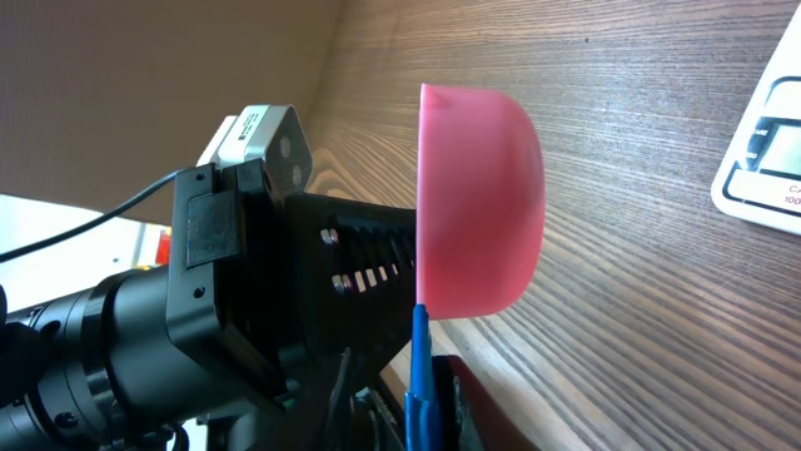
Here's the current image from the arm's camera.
How far do I shift left or right to line up with the thin blue strip at (419, 375)?
-> right 5 millimeters
Let me know the depth of the thin blue strip at (419, 375).
A) 113 millimeters
B) 80 millimeters
-> B
